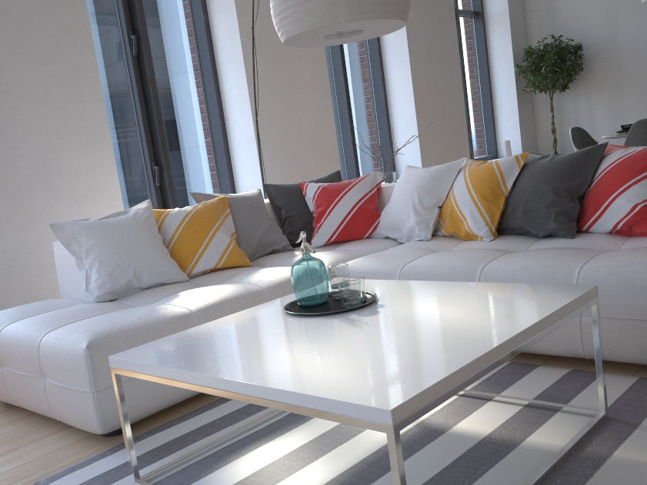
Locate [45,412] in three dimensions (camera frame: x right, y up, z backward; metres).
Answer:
(-1.17, -0.71, -2.82)

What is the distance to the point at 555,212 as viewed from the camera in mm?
3183

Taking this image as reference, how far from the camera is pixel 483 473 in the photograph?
6.34 feet

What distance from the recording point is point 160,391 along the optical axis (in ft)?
8.73

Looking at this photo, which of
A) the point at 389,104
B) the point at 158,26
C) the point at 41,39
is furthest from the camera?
the point at 389,104

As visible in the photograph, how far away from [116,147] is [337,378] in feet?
13.1

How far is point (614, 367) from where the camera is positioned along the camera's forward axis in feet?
8.70

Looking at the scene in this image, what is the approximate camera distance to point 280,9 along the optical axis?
9.20 feet

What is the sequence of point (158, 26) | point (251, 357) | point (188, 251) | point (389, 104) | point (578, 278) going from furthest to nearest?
point (389, 104)
point (158, 26)
point (188, 251)
point (578, 278)
point (251, 357)

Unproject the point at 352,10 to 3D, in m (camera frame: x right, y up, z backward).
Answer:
(0.11, 0.90, -2.69)

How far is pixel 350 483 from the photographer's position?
77.9 inches

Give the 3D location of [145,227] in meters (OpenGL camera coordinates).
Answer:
(-0.90, 0.07, -3.44)

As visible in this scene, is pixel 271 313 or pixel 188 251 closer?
pixel 271 313

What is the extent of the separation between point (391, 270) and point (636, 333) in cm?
110

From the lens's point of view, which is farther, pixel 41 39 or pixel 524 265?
pixel 41 39

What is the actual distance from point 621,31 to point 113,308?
748 cm

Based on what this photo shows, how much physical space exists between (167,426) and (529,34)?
798cm

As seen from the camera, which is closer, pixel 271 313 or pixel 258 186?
pixel 271 313

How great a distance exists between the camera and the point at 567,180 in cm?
323

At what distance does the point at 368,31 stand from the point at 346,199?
130 cm

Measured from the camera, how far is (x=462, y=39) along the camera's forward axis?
8.78 meters

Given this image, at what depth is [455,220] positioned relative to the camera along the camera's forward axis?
11.8ft

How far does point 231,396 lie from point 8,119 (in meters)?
3.10
